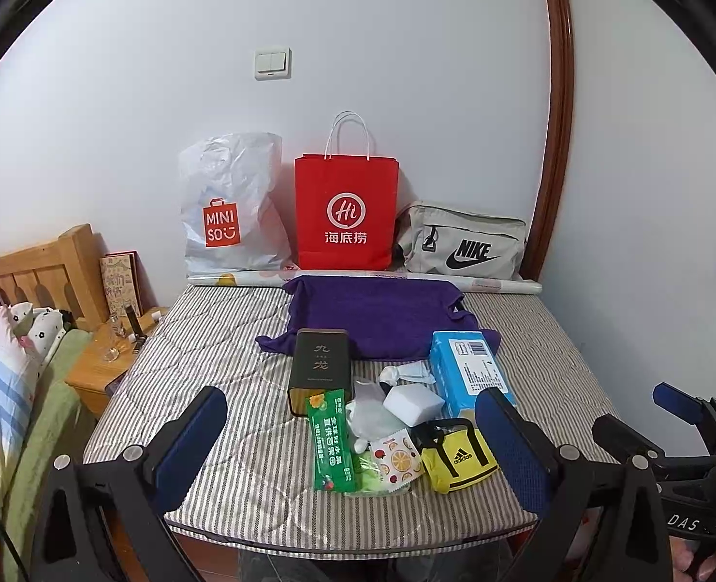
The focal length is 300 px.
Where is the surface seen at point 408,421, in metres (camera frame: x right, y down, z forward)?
(0.060, 0.154, 0.326)

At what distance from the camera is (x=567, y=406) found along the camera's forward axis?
0.40 m

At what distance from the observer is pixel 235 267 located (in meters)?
0.64

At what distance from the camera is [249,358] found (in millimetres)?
465

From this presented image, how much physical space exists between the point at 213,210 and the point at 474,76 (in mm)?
741

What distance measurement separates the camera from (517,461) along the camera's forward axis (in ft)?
0.23

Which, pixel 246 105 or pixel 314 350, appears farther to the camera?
pixel 246 105

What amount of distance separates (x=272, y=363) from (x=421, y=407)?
251 millimetres

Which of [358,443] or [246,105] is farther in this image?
[246,105]

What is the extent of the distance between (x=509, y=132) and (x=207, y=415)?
3.006ft

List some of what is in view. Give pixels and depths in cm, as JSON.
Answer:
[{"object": "blue tissue pack", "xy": [471, 370], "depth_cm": 38.9}, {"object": "green sachet strip", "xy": [333, 445], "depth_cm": 30.8}, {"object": "white Miniso bag", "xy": [231, 210], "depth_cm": 57.0}, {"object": "grey Nike bag", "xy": [463, 249], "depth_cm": 68.4}, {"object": "dark tea box", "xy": [321, 365], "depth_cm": 37.9}, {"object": "paper roll", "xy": [497, 285], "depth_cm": 68.8}]

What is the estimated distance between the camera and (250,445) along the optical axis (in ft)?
1.07

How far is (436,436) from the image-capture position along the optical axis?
33.3 centimetres

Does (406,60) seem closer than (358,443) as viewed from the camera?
No

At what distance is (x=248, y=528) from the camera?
0.23 meters

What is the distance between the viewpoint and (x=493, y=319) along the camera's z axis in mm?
611

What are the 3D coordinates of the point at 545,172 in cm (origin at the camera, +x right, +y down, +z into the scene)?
(57.2, -36.7, 72.8)

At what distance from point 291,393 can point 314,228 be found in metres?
0.42
